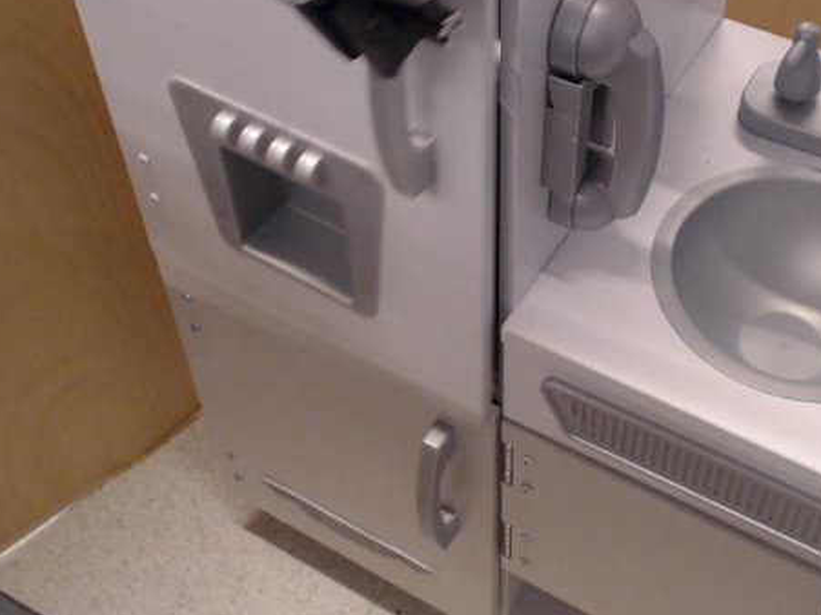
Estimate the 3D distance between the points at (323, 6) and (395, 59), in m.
0.035
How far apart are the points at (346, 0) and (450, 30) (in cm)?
3.9
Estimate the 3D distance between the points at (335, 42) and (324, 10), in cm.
1.8
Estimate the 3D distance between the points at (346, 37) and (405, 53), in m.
0.025
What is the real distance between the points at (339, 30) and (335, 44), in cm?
0.6
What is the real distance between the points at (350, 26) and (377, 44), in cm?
1.2
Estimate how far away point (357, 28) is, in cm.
39.6
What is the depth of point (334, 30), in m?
0.431
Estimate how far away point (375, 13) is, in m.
0.394
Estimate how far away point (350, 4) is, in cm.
39.2
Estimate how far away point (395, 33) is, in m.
0.426
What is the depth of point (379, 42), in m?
0.404
